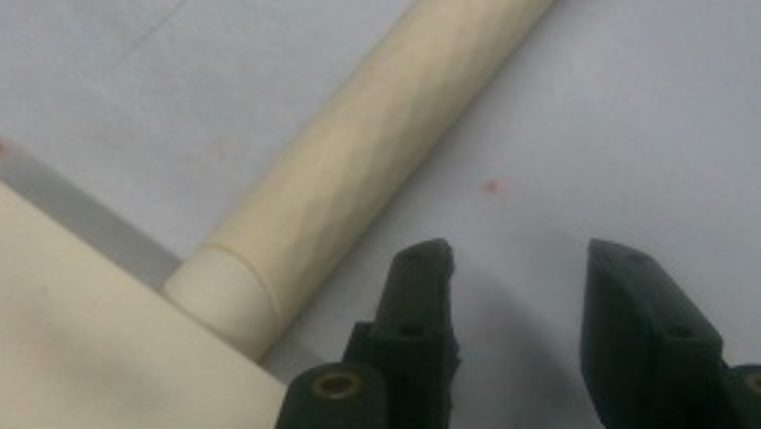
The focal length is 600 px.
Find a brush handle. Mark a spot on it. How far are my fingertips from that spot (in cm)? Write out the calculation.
Where the fingertips would meet: pixel (517, 308), depth ≈ 11.2 cm
Brush handle: pixel (383, 120), depth ≈ 11.8 cm
Forward = object depth - fingertip depth = 11.8 - 11.2 = 0.6 cm
Right of the fingertips ≈ -2.6 cm
Down from the fingertips ≈ -3.7 cm
Total distance = √(forward² + right² + down²) = √(0.6² + (-2.6)² + (-3.7)²) = 4.6 cm
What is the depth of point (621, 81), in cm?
14.2
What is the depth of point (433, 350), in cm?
7.5
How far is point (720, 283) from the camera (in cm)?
12.6
